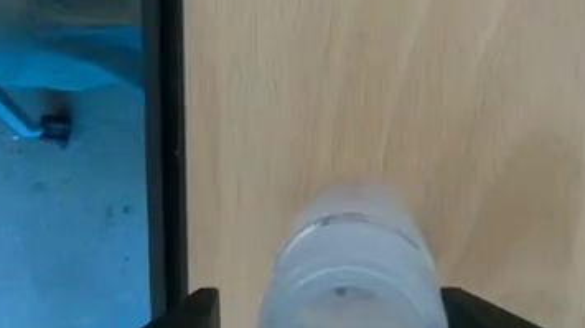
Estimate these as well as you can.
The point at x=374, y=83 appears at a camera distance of 13.7 cm.
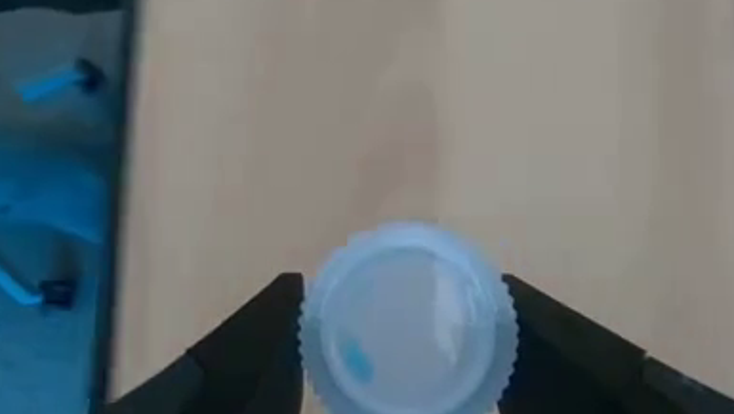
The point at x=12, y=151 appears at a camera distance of 57.0 cm.
